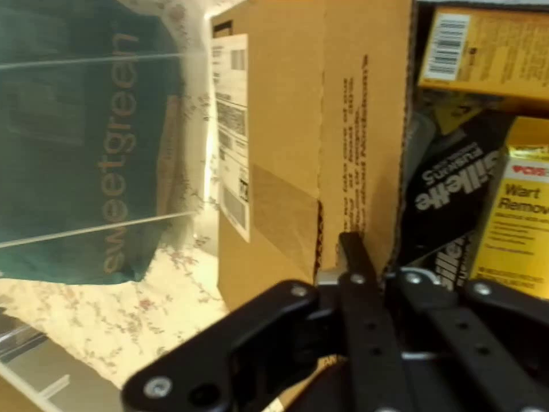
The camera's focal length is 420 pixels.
Question: what depth is the surface at x=248, y=335 at
(in cm) Digits only.
Answer: 10.0

Question: what depth is the surface at x=419, y=306 at
(in cm) Digits only.
Answer: 10.9

Question: what depth is the surface at x=60, y=52 at
(in cm) Digits only.
Answer: 41.4

Question: what depth is the surface at x=230, y=326 at
(in cm) Digits only.
Answer: 10.4

Question: what depth is the surface at x=436, y=316 at
(in cm) Digits only.
Answer: 10.0

